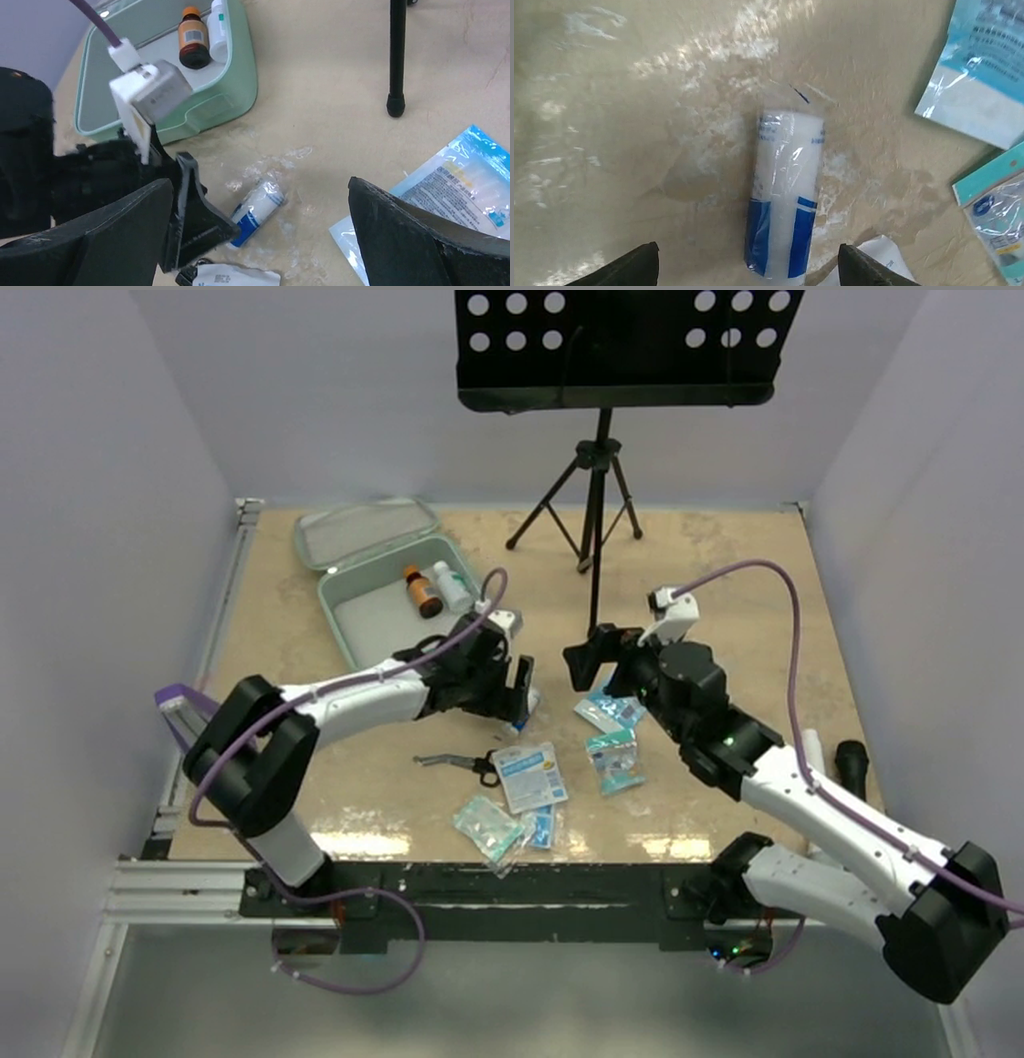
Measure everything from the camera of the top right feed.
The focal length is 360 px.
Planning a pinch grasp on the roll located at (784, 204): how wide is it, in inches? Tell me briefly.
About 1.2 inches, judging by the image.

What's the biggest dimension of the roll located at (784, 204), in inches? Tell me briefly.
3.1 inches.

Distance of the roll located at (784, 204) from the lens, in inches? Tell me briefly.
About 6.2 inches from the camera.

